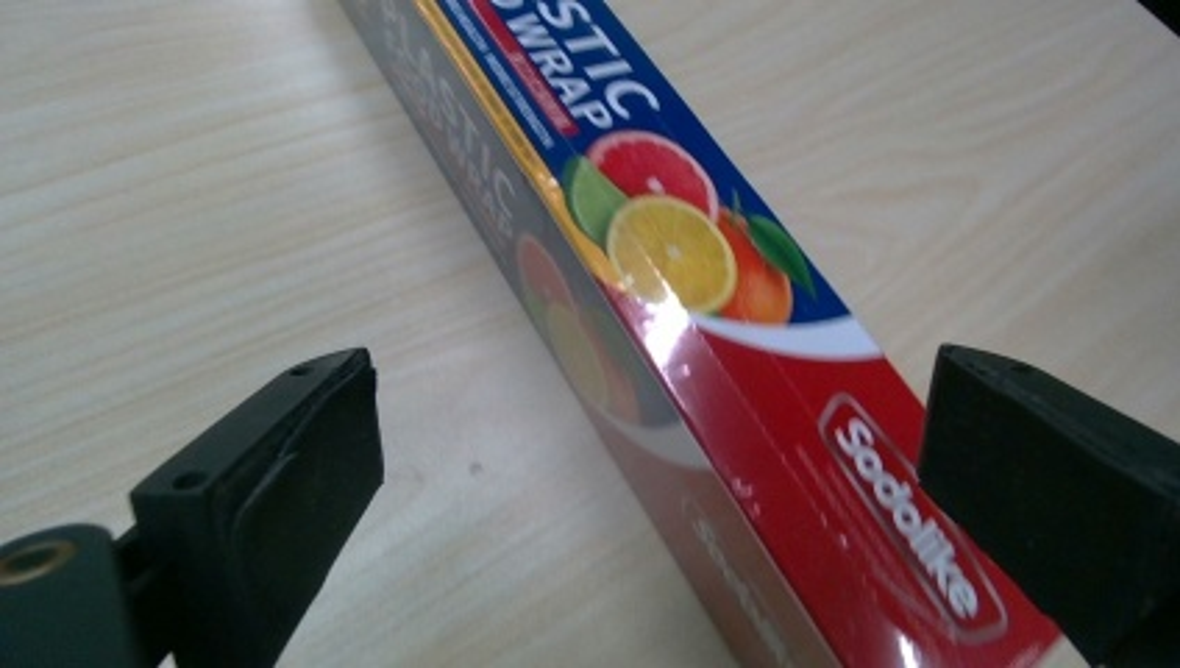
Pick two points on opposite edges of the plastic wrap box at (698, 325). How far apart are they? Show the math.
Real size ≈ 6.8 cm
Endpoints: (579, 399), (807, 259)
Apparent size = √((807 - 579)² + (399 - 259)²) = 268 px
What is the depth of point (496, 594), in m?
0.150
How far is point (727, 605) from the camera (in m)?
0.137
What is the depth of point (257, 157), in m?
0.191
